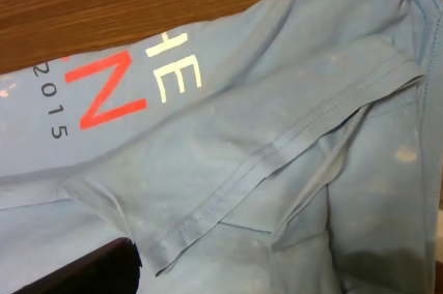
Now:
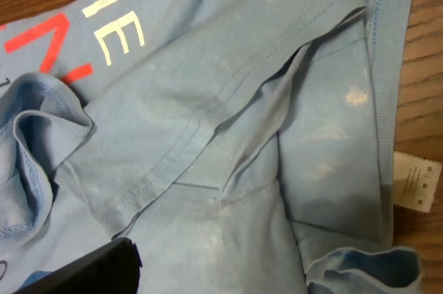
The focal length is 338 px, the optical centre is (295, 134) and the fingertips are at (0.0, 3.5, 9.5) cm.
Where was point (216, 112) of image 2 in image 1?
[271, 158]
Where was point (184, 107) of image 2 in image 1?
[238, 150]
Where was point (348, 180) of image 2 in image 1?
[393, 234]
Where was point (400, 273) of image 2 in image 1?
out of view
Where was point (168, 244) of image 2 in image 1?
[209, 284]
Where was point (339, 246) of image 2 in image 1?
out of view
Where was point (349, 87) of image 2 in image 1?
[399, 145]
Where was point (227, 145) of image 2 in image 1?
[276, 190]
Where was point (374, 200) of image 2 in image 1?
[419, 255]
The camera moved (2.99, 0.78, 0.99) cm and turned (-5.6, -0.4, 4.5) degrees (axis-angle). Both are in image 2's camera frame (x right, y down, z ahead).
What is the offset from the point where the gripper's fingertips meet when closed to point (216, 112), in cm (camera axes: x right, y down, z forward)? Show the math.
In image 1: (271, 158)
Lens distortion: small
With the camera's turn undone = (271, 158) rotated by (5.6, 0.4, -4.5) degrees = (274, 127)
Disparity in x = 274 - 216 = 58 px
Pixels from centre = 274 - 295 = -21 px
Depth = (focal length × move right - pixels from centre × move ahead) / disparity = (338 × 2.99 - (-21) × 0.99) / 58 = (1010.62 - (-20.79)) / 58 = 1031.41 / 58 = 17.8 cm
Right of the camera = (x - centre x) × depth / focal length = (216 - 295) × 17.8 / 338 = -4.2 cm
Down from the camera = (y - centre y) × depth / focal length = (112 - 134) × 17.8 / 338 = -1.2 cm
From the fingertips = (right, down, depth) - fingertips = (-4.2, -1.2, 17.8) - (0.0, 3.5, 9.5) = (-4.2, -4.7, 8.3) cm
Between the fingers? no
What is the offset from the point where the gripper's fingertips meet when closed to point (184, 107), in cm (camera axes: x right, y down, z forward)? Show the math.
In image 1: (238, 150)
Lens distortion: small
With the camera's turn undone = (238, 150) rotated by (5.6, 0.4, -4.5) degrees = (241, 121)
Disparity in x = 241 - 184 = 57 px
Pixels from centre = 241 - 295 = -54 px
Depth = (focal length × move right - pixels from centre × move ahead) / disparity = (338 × 2.99 - (-54) × 0.99) / 57 = (1010.62 - (-53.46)) / 57 = 1064.08 / 57 = 18.7 cm
Right of the camera = (x - centre x) × depth / focal length = (184 - 295) × 18.7 / 338 = -6.1 cm
Down from the camera = (y - centre y) × depth / focal length = (107 - 134) × 18.7 / 338 = -1.5 cm
From the fingertips = (right, down, depth) - fingertips = (-6.1, -1.5, 18.7) - (0.0, 3.5, 9.5) = (-6.1, -5.0, 9.2) cm
Between the fingers? no
